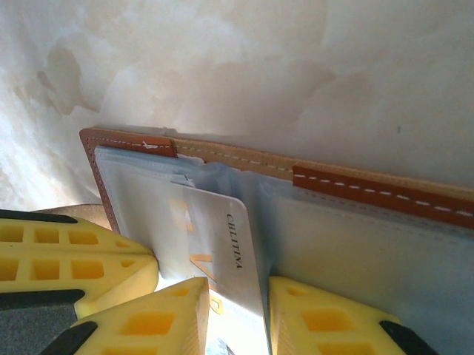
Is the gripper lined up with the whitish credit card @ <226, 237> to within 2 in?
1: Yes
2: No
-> 1
